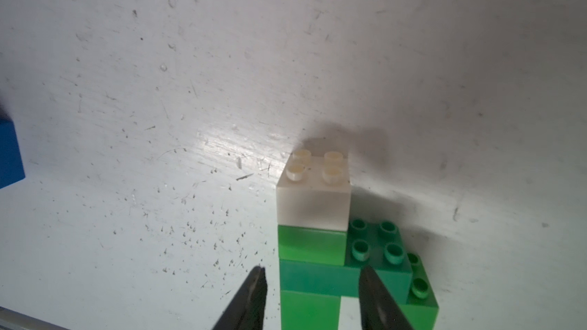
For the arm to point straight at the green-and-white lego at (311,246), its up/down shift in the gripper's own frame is 0.1 centimetres up.
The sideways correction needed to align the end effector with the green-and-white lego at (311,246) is 0.1 centimetres left.
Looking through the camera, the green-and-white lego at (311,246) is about 10.8 centimetres away.
